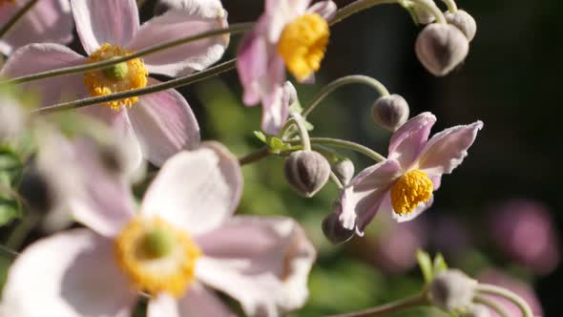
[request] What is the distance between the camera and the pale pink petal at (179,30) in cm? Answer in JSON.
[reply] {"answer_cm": 40.4}
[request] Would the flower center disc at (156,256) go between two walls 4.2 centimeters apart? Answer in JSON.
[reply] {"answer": true}
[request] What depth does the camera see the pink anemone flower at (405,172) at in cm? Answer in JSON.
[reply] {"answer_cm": 42.5}
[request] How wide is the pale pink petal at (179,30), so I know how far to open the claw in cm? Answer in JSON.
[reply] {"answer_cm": 1.7}
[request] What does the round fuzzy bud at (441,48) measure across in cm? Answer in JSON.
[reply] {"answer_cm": 1.2}
